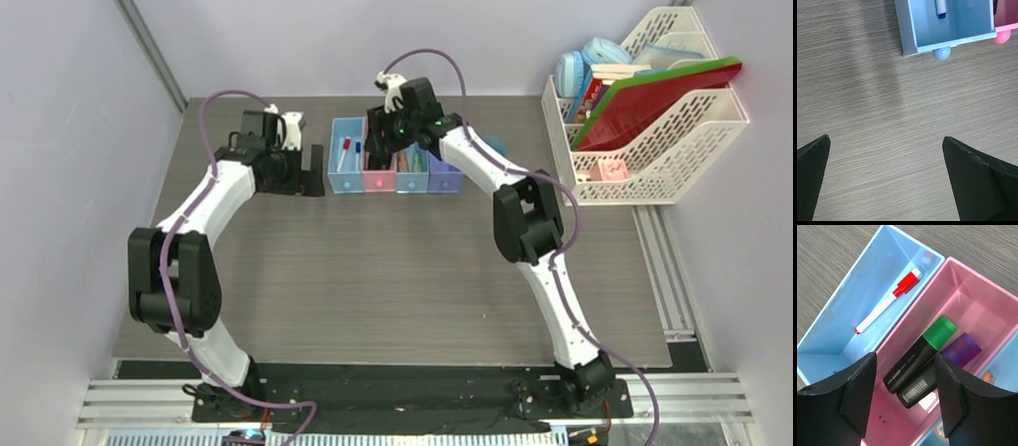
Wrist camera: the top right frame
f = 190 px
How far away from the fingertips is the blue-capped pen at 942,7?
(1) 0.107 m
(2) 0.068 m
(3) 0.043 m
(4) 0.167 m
(4) 0.167 m
